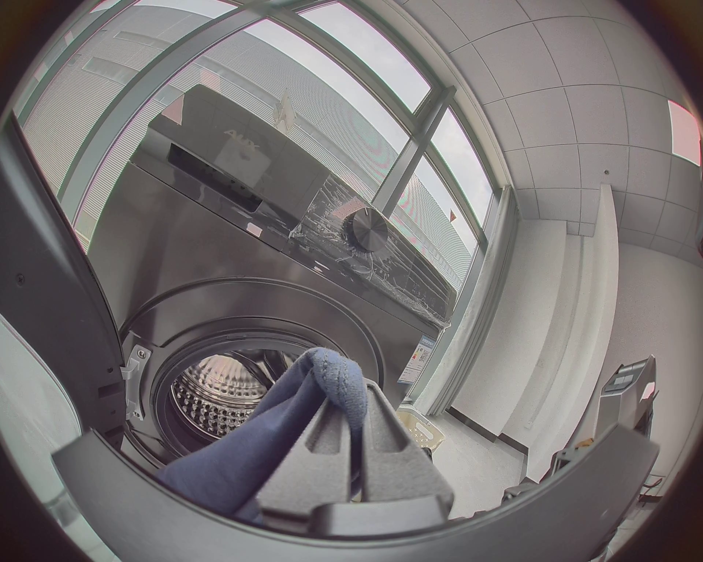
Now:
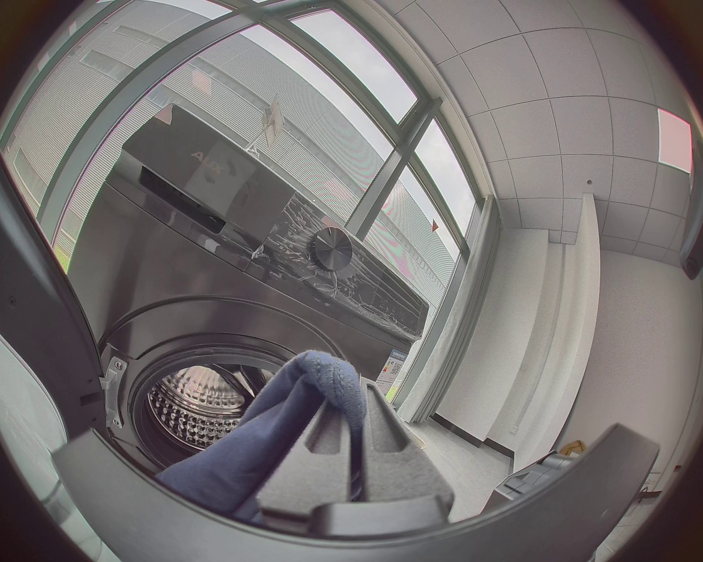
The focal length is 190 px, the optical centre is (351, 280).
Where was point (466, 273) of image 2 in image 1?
[484, 264]
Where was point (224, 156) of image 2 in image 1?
[258, 134]
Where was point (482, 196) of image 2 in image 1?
[499, 186]
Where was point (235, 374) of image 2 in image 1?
[258, 364]
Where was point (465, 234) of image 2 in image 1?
[482, 225]
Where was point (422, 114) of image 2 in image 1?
[437, 103]
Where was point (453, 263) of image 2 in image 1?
[469, 256]
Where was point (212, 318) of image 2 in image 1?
[246, 301]
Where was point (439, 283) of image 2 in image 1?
[455, 275]
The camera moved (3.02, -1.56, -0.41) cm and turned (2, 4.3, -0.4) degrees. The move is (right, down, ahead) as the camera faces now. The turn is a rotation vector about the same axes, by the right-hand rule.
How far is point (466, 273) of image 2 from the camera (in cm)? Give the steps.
In image 1: (484, 264)
Lens distortion: too large to triangulate
Depth by eye ≈ 186.7 cm
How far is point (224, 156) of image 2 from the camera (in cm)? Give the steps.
In image 1: (258, 134)
Lens distortion: too large to triangulate
Depth by eye ≈ 16.8 cm
